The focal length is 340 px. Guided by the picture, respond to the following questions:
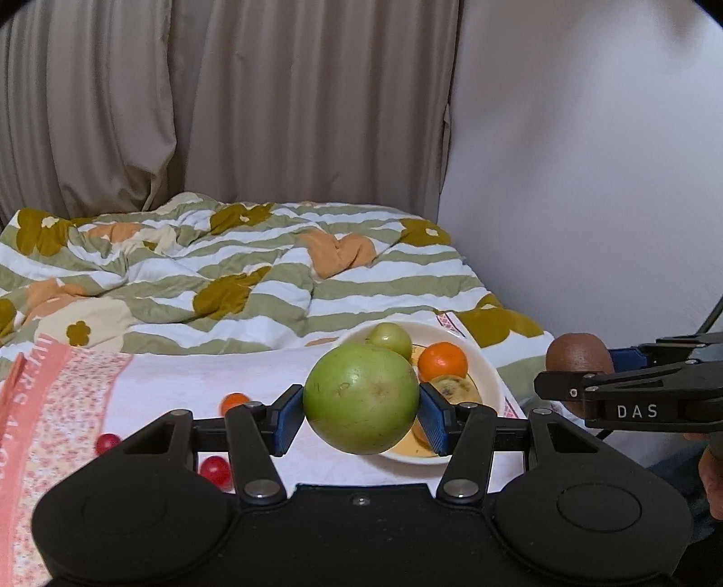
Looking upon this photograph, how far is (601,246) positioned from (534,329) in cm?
30.7

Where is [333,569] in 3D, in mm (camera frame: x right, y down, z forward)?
(-4, 40, 42)

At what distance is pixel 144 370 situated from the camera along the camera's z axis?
35.8 cm

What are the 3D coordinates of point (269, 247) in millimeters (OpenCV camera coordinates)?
(-270, -200, 954)

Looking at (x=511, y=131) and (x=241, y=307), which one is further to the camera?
(x=511, y=131)

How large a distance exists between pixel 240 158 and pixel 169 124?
1.173 ft

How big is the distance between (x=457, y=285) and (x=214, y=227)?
795mm

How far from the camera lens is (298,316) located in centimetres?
73.5

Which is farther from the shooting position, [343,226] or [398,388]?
[343,226]

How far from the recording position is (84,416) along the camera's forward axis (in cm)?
27.7

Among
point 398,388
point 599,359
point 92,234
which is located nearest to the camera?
point 398,388

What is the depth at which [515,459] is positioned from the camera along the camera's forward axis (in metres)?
0.311

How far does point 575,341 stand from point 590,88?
2.694ft

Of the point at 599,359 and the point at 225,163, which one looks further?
the point at 225,163

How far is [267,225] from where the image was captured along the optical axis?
1077 millimetres

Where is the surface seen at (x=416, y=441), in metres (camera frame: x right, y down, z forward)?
(0.056, 0.127, 0.320)

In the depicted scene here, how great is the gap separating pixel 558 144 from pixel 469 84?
531 millimetres

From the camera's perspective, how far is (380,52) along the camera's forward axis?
41.35 inches

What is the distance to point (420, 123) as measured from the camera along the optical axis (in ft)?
4.175

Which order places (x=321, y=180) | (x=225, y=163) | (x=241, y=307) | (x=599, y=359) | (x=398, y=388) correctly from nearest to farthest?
(x=398, y=388)
(x=599, y=359)
(x=241, y=307)
(x=225, y=163)
(x=321, y=180)

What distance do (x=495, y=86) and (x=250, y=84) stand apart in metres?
0.908

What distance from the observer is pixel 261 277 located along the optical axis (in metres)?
0.815

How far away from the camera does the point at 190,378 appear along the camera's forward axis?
353 millimetres
